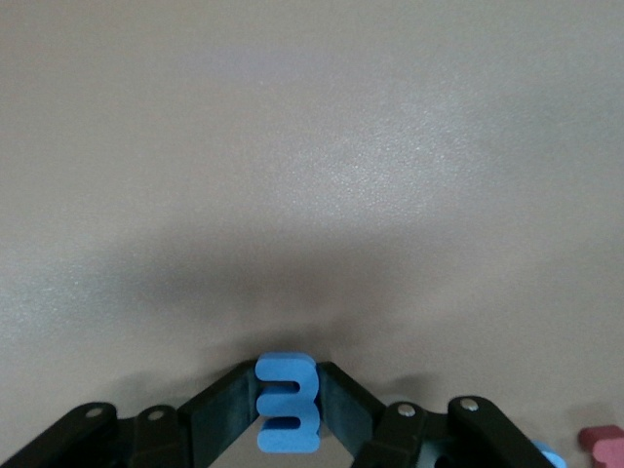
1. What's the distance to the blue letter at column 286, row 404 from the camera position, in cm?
13.8
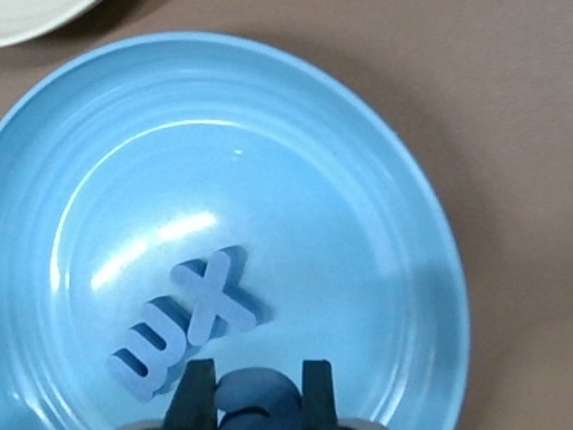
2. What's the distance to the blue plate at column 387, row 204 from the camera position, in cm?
20.2
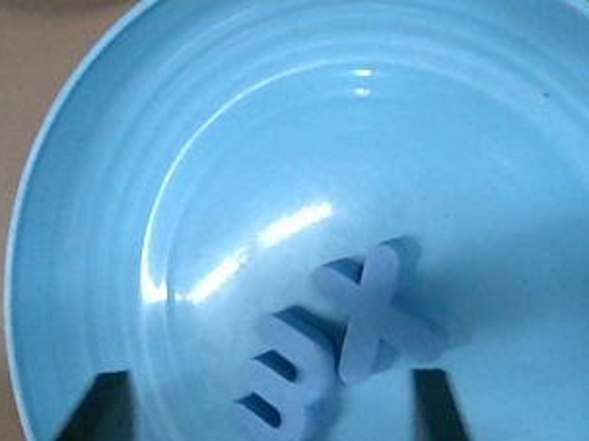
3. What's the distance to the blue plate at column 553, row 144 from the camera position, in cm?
17.3
